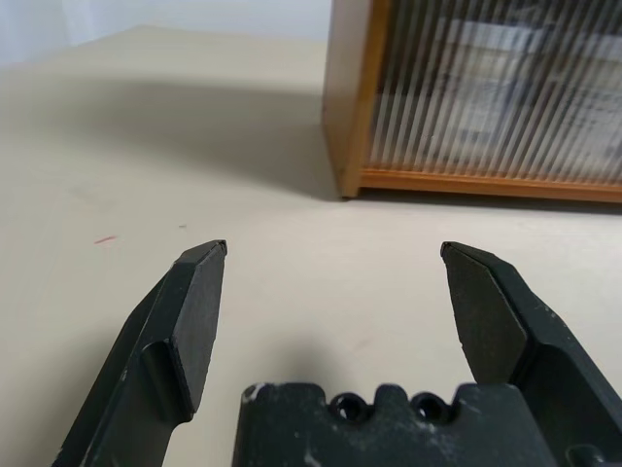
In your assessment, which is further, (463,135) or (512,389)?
(463,135)

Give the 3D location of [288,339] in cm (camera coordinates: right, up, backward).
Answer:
(-0.9, -3.9, -14.4)

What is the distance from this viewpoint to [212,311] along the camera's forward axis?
0.094m

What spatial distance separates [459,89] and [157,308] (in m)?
0.198

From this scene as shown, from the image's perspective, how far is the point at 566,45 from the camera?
0.640ft

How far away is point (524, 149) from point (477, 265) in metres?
0.174

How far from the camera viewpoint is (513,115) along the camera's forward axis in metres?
0.217

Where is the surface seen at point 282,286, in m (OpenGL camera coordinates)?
(-0.013, -0.023, -0.168)

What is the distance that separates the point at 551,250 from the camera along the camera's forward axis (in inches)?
8.26

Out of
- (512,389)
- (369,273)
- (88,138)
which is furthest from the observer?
(88,138)

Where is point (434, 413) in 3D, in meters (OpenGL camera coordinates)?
(0.020, -0.030, -0.063)

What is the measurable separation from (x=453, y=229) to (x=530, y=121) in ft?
0.252

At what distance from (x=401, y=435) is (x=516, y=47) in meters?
0.208

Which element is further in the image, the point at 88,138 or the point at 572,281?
the point at 88,138

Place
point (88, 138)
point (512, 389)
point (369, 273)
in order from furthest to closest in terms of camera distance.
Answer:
point (88, 138), point (369, 273), point (512, 389)

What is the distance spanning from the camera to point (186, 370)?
7.1 centimetres

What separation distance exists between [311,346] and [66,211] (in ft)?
0.494

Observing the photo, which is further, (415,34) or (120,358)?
(415,34)

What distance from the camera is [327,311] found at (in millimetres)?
157

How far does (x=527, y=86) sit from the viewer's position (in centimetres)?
21.0

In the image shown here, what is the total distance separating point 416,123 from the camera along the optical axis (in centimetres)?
21.7

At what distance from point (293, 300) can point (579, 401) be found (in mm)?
112

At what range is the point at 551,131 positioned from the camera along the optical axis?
0.731 ft
